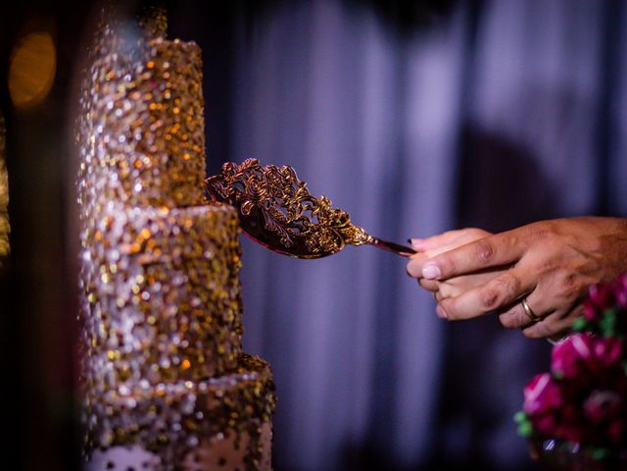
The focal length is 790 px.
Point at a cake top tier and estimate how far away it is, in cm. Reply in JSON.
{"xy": [143, 123], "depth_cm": 65.3}
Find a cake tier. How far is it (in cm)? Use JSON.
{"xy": [162, 295], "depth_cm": 64.5}
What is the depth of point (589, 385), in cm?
56.5
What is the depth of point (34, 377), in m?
0.778
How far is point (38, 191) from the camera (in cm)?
78.0
